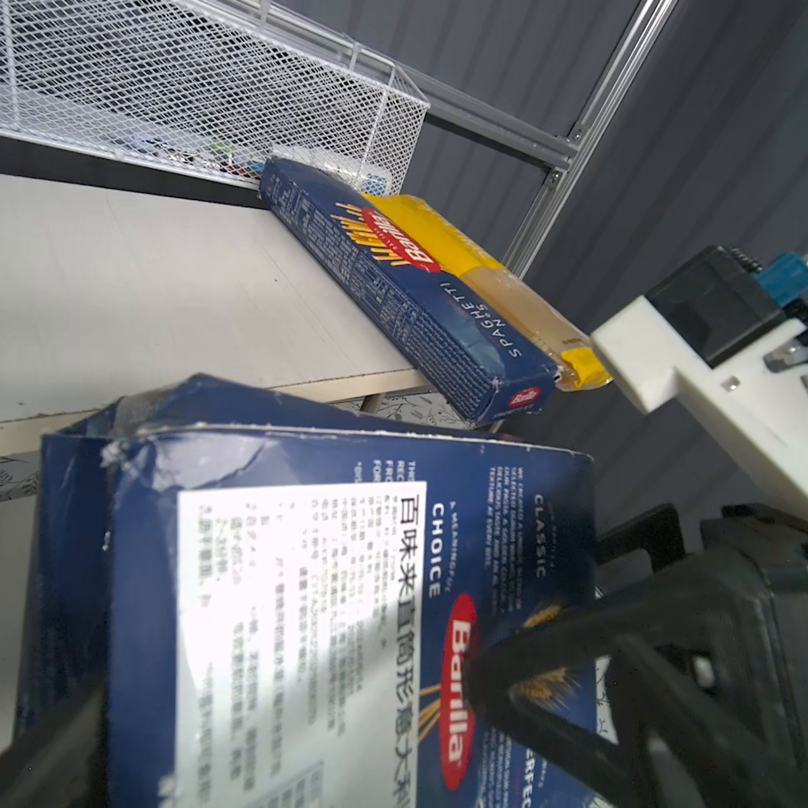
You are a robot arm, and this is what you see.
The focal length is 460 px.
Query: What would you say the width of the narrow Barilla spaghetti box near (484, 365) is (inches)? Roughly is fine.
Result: 2
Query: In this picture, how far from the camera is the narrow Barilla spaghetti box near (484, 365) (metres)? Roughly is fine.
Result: 0.24
